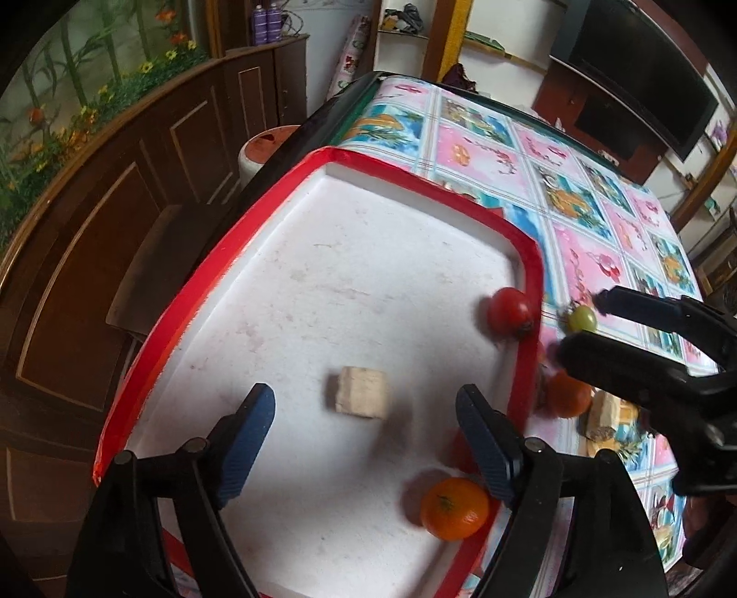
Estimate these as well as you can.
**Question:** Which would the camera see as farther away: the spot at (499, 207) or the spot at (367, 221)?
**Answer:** spot at (499, 207)

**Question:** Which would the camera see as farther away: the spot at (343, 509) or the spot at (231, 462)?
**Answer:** spot at (343, 509)

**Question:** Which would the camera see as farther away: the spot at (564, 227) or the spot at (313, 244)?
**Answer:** spot at (564, 227)

